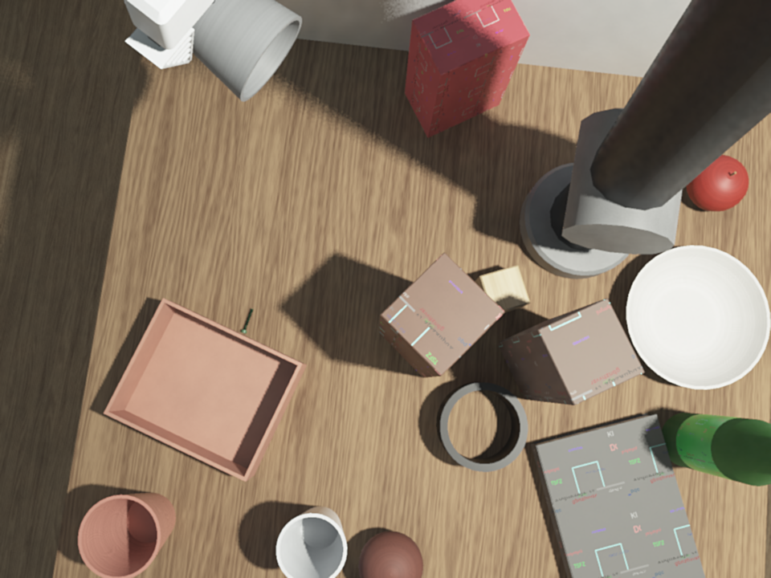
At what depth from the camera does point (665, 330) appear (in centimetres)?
76.8

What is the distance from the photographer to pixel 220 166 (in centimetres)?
79.1

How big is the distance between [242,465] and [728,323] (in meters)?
0.565

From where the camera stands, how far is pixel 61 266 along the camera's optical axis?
156.2 centimetres

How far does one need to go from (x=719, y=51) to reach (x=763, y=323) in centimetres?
49.5

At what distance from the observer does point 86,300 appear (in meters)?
1.552

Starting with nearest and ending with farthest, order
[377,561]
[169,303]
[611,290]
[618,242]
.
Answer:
[618,242], [377,561], [169,303], [611,290]

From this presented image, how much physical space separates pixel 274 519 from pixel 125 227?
0.369 meters

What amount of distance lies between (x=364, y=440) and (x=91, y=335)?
1021 millimetres

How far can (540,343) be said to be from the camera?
58.3cm

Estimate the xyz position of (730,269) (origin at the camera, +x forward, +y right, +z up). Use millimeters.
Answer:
(755, 383, 22)

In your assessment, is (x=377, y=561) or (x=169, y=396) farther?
(x=169, y=396)

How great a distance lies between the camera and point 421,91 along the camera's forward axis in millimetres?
731

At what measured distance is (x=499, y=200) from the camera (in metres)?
0.790

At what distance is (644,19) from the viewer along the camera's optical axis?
2.277ft

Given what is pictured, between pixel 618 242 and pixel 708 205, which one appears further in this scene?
pixel 708 205

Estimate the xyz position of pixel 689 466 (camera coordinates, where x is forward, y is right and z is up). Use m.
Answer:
(0.712, 0.318, -0.186)

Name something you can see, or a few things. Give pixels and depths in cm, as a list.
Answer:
- bowl (698, 317): 77.0 cm
- tray (206, 389): 75.3 cm
